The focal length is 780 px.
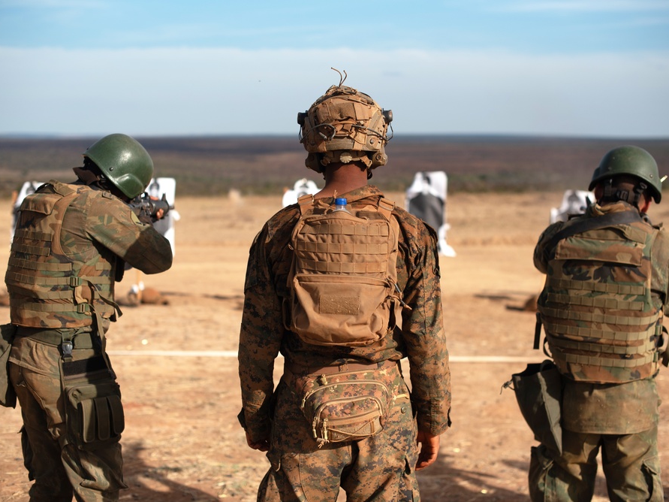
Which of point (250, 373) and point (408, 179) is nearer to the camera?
point (250, 373)

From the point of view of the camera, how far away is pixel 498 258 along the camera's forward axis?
17.2 meters

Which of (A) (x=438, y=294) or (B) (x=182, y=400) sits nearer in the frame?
(A) (x=438, y=294)

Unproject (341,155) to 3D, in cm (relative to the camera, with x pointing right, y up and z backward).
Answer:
(3, 37, -304)

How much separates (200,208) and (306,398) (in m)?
26.1

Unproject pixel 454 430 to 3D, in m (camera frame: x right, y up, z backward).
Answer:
(1.02, -1.51, -6.60)

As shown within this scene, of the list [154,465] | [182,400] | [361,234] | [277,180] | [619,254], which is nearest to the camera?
[361,234]

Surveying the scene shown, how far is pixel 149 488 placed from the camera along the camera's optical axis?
17.2 feet

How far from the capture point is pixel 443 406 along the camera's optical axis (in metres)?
3.17

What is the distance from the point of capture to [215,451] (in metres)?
5.97

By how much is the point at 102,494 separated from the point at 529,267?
12847mm

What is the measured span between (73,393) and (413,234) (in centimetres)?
202

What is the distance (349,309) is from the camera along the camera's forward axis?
2802 mm

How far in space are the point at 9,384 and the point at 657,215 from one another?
26.1 meters

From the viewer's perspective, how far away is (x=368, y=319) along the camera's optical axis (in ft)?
9.22

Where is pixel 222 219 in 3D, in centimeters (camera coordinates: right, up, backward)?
(-360, 103, -2520)

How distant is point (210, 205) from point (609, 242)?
1045 inches

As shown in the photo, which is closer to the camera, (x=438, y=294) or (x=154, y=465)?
(x=438, y=294)

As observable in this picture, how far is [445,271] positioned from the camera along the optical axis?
15.2 m

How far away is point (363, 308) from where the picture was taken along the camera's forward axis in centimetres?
281

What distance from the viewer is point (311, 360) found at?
302 cm

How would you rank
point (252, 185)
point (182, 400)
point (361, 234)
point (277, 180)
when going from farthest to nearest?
point (277, 180)
point (252, 185)
point (182, 400)
point (361, 234)

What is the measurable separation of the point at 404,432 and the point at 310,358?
0.48 m
